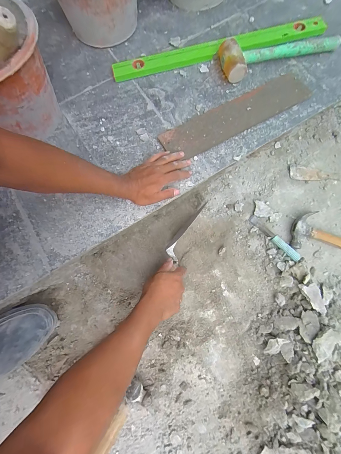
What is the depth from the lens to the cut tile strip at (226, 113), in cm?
54.2
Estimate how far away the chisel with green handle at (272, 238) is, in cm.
56.3
